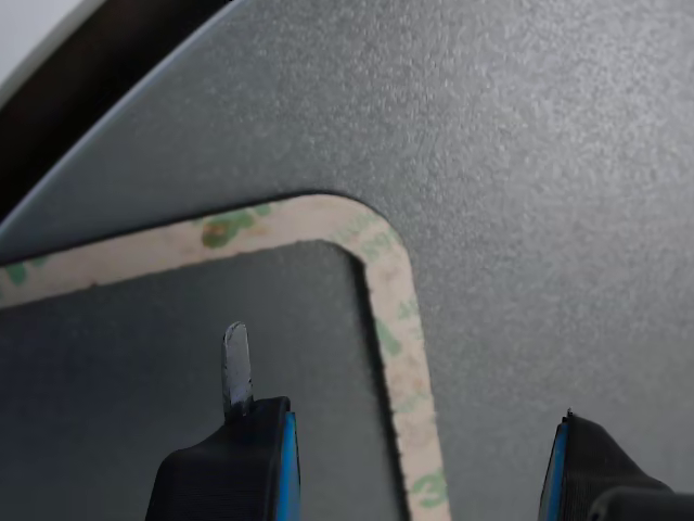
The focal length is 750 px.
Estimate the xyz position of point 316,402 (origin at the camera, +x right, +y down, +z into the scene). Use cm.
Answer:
(-1.1, 3.3, 19.6)

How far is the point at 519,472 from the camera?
21.3 centimetres

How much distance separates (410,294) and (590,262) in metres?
0.050

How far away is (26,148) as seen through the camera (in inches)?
6.43

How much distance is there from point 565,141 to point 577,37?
0.028 m

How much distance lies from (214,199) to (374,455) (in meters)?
0.083

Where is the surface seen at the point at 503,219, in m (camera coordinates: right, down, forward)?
(0.036, -0.015, 0.186)

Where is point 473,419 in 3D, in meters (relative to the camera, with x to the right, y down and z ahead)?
(0.032, 0.040, 0.205)

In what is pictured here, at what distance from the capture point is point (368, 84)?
0.169m

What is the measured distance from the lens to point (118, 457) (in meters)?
0.196

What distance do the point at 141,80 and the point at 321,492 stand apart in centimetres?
12.3

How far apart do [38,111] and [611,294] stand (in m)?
0.158

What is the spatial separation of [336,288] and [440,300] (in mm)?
27

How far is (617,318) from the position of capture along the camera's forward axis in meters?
0.199

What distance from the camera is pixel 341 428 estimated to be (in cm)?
20.0

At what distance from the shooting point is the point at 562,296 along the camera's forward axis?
0.195 m

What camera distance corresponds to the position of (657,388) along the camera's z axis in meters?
0.210

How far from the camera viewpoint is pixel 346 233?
0.595 feet
